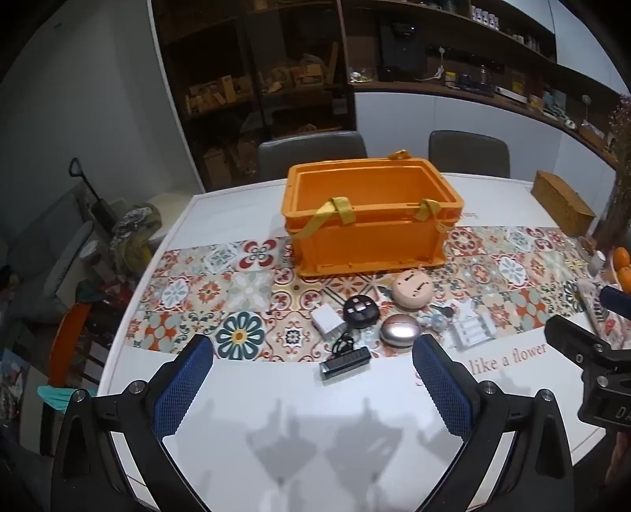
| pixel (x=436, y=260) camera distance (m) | 0.416 |
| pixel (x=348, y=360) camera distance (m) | 0.308 |
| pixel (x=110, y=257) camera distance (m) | 1.030 |
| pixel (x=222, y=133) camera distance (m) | 1.221 |
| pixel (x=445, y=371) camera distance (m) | 0.077 |
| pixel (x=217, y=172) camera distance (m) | 1.227 |
